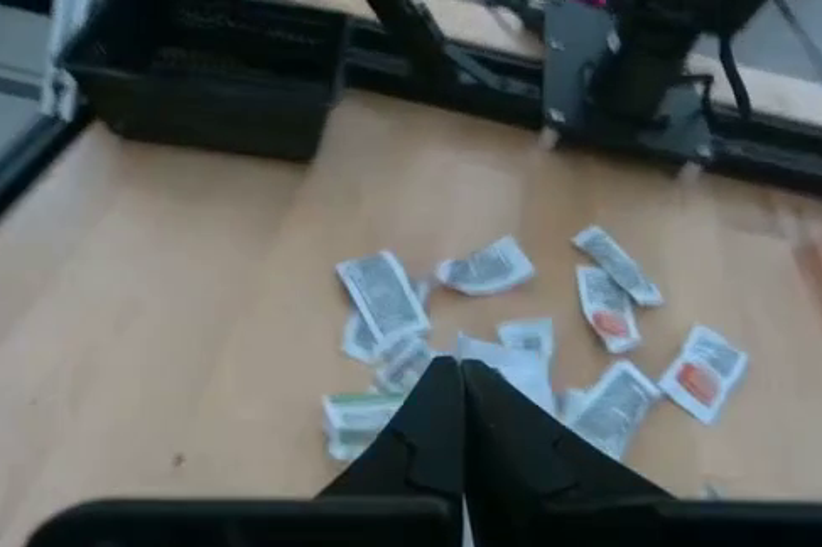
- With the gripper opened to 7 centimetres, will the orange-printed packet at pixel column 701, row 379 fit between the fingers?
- Yes
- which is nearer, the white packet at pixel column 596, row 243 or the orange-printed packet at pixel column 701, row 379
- The orange-printed packet
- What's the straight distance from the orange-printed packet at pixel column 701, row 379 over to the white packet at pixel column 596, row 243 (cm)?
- 10.1 centimetres
